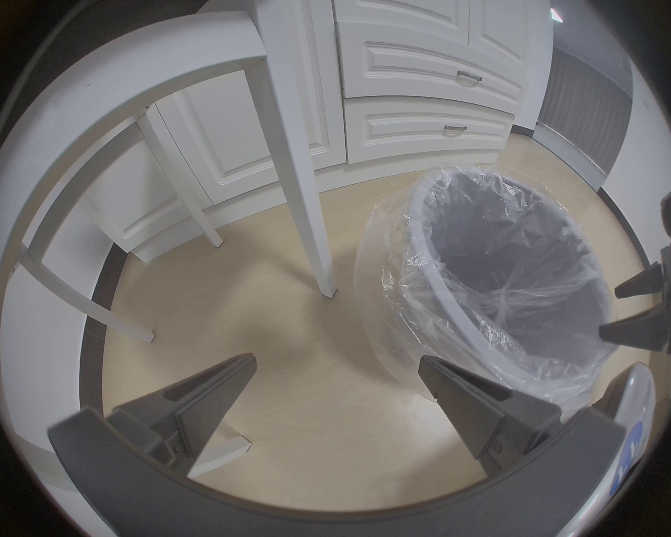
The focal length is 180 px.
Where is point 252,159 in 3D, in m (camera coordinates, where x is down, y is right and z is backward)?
(-0.271, -0.207, -0.384)

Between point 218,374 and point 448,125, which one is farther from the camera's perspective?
point 448,125

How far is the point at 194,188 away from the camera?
37.5 centimetres

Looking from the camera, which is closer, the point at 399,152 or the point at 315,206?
the point at 315,206

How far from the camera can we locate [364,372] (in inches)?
10.86

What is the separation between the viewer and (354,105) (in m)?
0.343

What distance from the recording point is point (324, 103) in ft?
1.067

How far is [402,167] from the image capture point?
55.0 cm

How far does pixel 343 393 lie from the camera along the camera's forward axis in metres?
0.261

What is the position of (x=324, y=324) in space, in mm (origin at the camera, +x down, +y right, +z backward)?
(103, -20, -328)

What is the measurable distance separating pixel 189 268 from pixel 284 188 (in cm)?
46.6

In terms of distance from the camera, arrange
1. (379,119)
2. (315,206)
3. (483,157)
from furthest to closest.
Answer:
1. (483,157)
2. (379,119)
3. (315,206)

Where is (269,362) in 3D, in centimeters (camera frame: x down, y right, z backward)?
(17.0, -11.9, -29.6)

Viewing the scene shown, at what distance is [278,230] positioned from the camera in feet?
1.549

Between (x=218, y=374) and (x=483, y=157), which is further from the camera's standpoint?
(x=483, y=157)

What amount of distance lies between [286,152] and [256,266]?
0.338 meters

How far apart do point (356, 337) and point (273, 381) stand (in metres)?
0.166

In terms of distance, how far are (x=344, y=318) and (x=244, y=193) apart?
0.426 metres

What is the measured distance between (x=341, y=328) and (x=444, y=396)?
26.4cm

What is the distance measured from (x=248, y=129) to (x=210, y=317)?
43.4 cm

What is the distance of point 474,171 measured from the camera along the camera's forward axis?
166 millimetres

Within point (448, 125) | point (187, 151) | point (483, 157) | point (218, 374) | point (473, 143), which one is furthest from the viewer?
point (483, 157)

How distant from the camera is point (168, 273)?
1.426 feet
